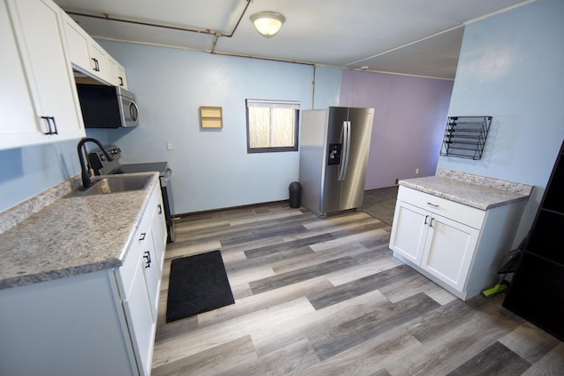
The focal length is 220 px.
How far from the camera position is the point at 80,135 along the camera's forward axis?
63.1 inches

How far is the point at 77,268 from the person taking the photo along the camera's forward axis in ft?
3.01

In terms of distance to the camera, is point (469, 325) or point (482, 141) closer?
point (469, 325)

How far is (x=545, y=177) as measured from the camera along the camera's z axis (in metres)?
1.83

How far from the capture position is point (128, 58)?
285cm

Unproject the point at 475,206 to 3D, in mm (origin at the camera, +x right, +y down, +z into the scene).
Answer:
(1527, 147, 1775)

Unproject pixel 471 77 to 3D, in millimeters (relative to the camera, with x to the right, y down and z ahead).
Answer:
(1872, -1087, 2217)

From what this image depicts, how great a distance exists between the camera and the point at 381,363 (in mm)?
1495

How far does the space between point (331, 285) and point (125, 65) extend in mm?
3588

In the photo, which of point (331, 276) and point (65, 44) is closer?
point (65, 44)

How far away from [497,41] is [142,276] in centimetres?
342

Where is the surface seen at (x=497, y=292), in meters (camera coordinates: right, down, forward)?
(1.99, 0.97, 2.07)

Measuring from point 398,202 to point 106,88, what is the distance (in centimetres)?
323

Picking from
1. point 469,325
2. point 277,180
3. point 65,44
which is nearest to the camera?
point 65,44

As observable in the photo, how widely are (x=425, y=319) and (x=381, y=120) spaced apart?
154 inches

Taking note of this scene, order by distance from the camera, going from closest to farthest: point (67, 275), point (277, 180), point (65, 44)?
point (67, 275) < point (65, 44) < point (277, 180)

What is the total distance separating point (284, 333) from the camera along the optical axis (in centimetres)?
170

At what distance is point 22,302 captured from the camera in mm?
905

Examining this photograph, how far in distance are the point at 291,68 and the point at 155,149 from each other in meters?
2.48

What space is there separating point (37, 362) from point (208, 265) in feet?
4.98

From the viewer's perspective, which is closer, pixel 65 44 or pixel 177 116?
pixel 65 44

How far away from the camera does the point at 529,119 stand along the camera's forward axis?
187cm

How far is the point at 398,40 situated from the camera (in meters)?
2.73
